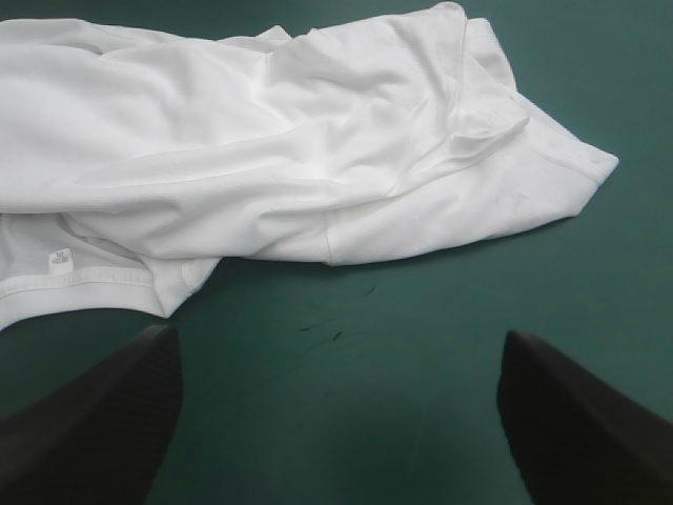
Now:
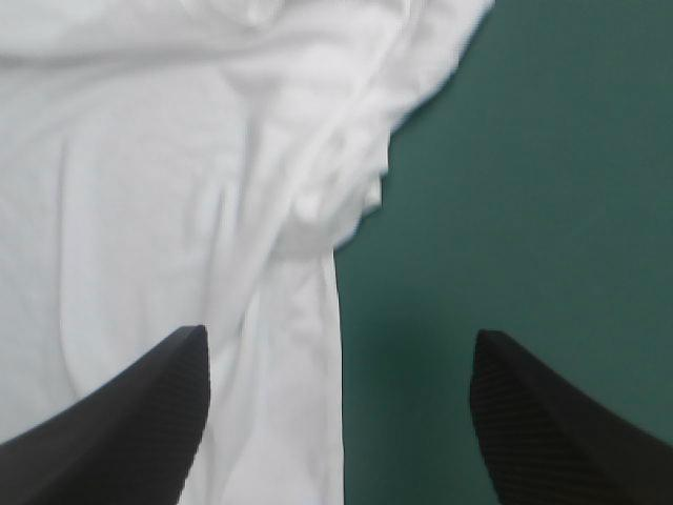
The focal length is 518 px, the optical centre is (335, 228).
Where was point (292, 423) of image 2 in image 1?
[172, 80]
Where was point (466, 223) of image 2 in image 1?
out of view
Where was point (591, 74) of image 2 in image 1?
out of view
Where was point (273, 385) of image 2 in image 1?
[154, 60]
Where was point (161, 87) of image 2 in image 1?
out of view
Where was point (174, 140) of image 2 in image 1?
out of view
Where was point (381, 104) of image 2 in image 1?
out of view
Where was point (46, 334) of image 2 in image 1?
out of view
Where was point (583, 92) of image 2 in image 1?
out of view
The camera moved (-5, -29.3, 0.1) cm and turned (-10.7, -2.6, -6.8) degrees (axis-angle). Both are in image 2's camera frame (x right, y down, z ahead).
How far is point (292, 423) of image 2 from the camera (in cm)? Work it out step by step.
Same point in image 1: (172, 80)
Lens distortion: small
Without the rotation = (172, 80) rotated by (10.7, 2.6, 6.8) degrees = (212, -48)
Parallax in y = -48 - 423 = -471 px
Pixels from centre = -48 - 228 = -276 px
Depth = (focal length × move down - pixels from centre × move ahead) / parallax = (518 × (-29.3) - (-276) × 0.1) / (-471) = (-15177.4 - (-27.6)) / (-471) = -15149.8 / (-471) = 32.2 cm
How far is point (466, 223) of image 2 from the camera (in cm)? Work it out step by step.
Same point in image 1: out of view, so can't triangulate
Depth ≈ 35.4 cm
